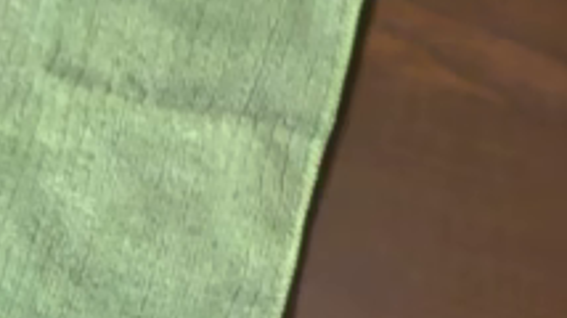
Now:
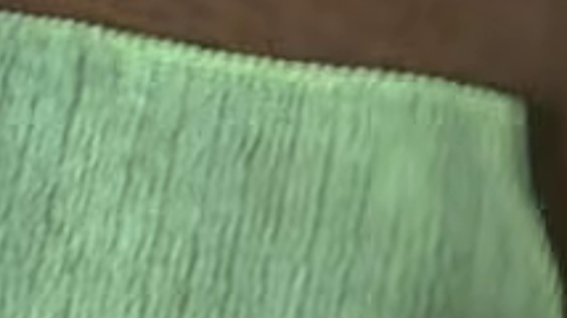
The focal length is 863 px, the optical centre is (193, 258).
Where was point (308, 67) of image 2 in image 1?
out of view
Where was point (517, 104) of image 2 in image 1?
out of view
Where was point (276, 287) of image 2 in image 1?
out of view
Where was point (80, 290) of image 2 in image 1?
out of view
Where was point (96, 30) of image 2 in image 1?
out of view
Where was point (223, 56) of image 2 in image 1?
out of view
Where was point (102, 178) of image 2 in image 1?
out of view
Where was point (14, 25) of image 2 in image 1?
out of view
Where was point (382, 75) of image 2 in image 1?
out of view
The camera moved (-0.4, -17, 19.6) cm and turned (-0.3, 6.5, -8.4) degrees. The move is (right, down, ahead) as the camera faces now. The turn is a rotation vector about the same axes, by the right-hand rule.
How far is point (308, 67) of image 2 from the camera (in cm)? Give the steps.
In image 1: out of view, so can't triangulate
Depth ≈ 16.9 cm
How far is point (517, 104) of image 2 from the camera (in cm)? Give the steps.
In image 1: out of view, so can't triangulate
Depth ≈ 16.3 cm
